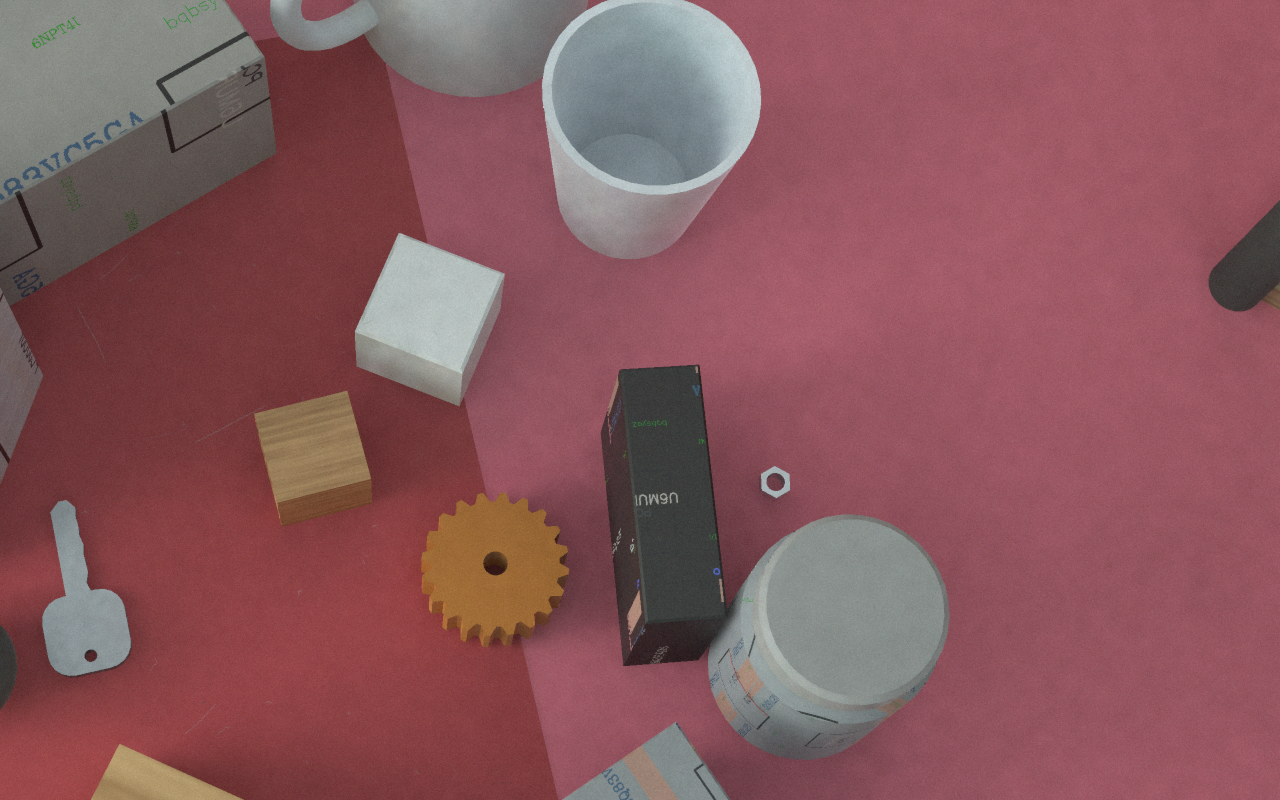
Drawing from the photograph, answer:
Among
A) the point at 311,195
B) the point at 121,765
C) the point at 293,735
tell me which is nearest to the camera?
the point at 121,765

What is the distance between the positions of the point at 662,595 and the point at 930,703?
0.120 metres

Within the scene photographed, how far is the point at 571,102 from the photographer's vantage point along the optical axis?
2.380 ft

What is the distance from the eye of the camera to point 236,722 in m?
0.695

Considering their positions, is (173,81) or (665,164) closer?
(173,81)

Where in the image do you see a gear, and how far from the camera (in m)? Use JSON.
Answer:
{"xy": [505, 548], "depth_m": 0.702}

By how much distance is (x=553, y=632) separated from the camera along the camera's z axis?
0.714 m

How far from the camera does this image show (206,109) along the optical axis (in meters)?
0.691

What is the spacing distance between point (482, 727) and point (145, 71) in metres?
0.232

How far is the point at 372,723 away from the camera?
2.293 feet

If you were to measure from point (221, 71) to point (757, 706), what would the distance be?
0.840 ft

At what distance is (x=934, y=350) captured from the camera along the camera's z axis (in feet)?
2.489

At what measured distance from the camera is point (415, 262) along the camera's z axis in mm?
709

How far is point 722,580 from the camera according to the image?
65.5 centimetres

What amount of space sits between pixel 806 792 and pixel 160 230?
0.286 meters

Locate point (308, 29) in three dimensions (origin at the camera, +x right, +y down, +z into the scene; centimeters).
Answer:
(-10.9, -12.2, 72.3)

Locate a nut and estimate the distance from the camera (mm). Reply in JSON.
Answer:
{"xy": [781, 477], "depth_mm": 735}

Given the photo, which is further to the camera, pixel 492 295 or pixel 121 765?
pixel 492 295

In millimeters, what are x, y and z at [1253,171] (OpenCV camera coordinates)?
(222, -83, 793)
